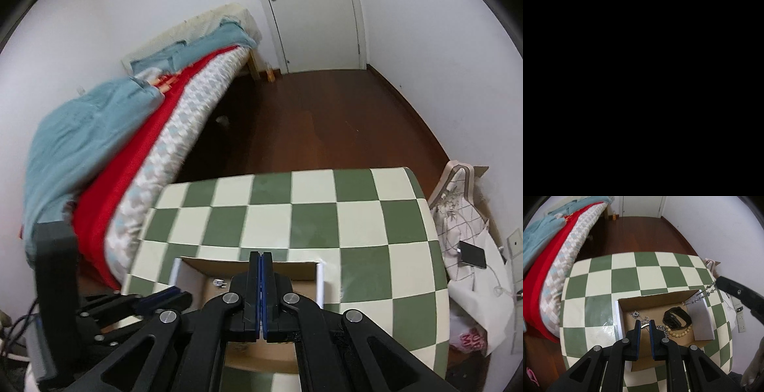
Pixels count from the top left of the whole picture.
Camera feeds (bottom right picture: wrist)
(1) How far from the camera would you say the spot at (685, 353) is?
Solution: 0.064 meters
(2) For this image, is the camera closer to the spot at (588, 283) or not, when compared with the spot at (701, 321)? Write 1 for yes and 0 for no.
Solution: 0
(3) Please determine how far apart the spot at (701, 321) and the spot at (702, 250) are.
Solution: 1.102 meters
